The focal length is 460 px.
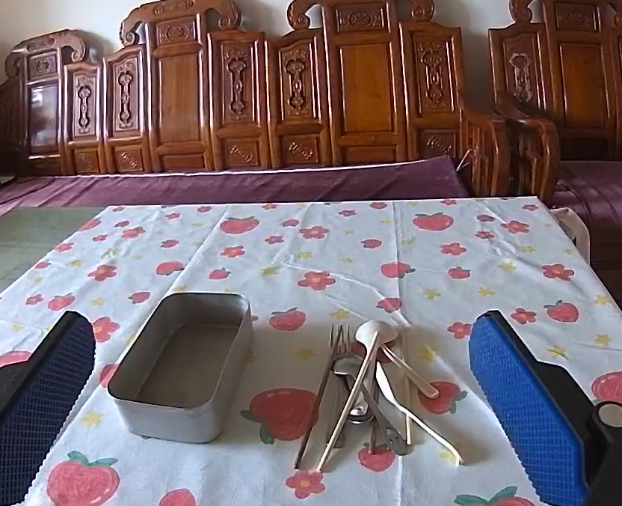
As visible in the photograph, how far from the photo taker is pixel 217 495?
1.248ft

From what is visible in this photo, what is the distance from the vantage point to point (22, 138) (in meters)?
1.80

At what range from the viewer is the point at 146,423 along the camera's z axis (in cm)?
42.9

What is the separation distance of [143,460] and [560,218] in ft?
3.15

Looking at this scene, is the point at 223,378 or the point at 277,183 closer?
the point at 223,378

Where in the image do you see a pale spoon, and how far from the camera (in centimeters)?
[373, 333], 54.9 centimeters

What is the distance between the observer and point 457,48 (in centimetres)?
141.6

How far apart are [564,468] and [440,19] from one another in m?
1.67

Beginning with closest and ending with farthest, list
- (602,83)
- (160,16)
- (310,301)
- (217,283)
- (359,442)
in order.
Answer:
1. (359,442)
2. (310,301)
3. (217,283)
4. (602,83)
5. (160,16)

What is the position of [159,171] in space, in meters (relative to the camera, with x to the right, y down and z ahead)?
(-0.593, -0.313, 1.717)

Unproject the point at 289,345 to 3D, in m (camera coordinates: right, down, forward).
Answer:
(-0.026, 0.118, 0.578)

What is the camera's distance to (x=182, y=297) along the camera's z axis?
601 millimetres

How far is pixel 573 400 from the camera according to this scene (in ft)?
0.25

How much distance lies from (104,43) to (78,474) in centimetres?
179.9

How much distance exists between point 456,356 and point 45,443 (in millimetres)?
510

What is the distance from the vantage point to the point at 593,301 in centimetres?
57.3

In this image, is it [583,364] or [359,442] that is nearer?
[359,442]

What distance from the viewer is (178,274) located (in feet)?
2.48
